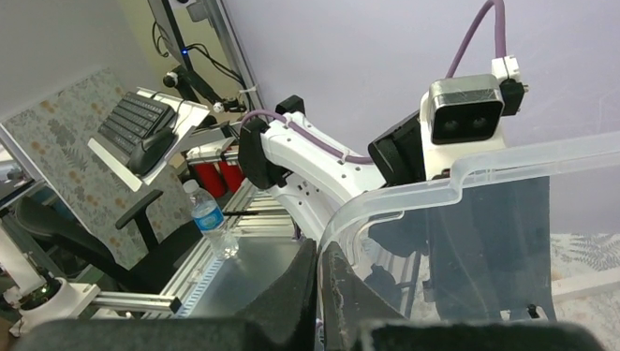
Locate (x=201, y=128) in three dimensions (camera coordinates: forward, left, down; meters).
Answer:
(0.818, 0.214, -0.092)

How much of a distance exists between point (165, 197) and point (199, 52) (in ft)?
5.481

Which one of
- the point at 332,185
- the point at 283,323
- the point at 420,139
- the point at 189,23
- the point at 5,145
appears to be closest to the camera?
the point at 283,323

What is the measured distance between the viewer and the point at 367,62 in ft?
2.431

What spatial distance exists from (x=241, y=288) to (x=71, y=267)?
160.1 centimetres

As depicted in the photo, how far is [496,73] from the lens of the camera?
0.267 meters

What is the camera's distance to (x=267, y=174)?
0.572m

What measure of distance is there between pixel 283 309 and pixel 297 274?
0.022 metres

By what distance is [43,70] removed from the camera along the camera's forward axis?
1953 mm

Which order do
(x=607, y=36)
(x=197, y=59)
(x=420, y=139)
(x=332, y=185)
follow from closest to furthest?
1. (x=420, y=139)
2. (x=332, y=185)
3. (x=607, y=36)
4. (x=197, y=59)

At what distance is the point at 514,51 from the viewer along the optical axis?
2.112 ft

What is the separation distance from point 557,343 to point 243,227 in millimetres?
1083

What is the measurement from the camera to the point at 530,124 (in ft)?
2.301

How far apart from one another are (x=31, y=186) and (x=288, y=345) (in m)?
2.376

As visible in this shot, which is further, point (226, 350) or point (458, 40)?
point (458, 40)

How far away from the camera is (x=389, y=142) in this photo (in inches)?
14.04

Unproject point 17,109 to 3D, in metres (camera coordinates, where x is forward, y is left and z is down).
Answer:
(1.842, 1.299, -0.289)

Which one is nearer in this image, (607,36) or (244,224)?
(607,36)

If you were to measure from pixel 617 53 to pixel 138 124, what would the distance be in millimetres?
859

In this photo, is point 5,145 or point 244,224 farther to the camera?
point 5,145

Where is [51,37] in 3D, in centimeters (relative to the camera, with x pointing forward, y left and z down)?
(199.6, 123.4, -65.7)

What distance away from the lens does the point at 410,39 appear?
0.691 meters

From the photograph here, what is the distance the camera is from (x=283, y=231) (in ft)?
3.355
